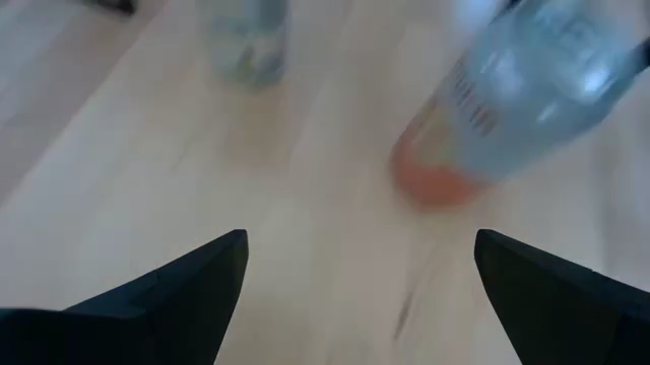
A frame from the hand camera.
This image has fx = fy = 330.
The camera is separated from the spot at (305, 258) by 200mm.
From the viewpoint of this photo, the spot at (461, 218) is 229mm away.
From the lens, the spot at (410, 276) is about 206mm away.
